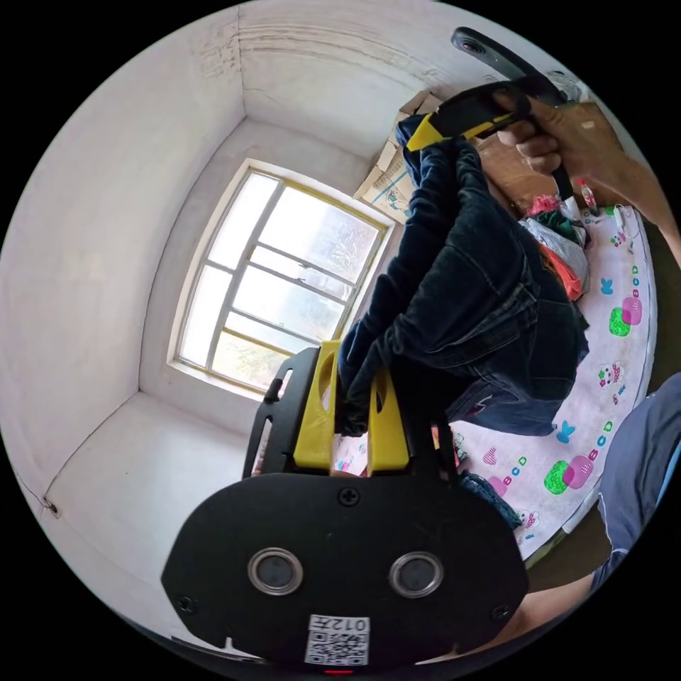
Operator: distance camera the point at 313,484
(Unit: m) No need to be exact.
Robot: About 0.05 m.
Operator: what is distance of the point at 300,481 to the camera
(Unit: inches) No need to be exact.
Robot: The point at 300,481 sits about 2 in away.
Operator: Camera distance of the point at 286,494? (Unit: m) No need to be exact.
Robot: 0.05 m, roughly.
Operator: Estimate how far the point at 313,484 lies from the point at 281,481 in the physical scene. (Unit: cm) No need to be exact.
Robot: Straight line: 1 cm.
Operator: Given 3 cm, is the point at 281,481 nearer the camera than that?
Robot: No.
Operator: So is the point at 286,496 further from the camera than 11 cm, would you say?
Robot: No.
